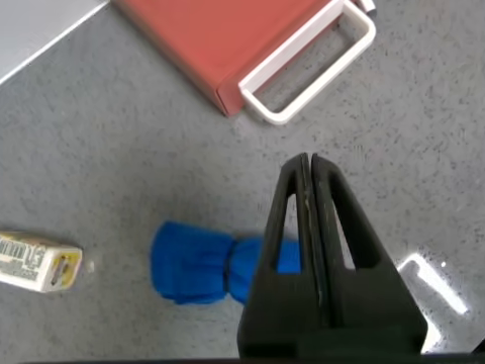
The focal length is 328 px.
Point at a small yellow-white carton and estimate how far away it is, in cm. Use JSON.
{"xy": [23, 261], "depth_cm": 29.8}
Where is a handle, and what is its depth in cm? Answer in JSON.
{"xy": [308, 66], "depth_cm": 37.2}
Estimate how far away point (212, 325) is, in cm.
32.5
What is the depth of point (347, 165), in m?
0.351
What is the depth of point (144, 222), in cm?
34.5
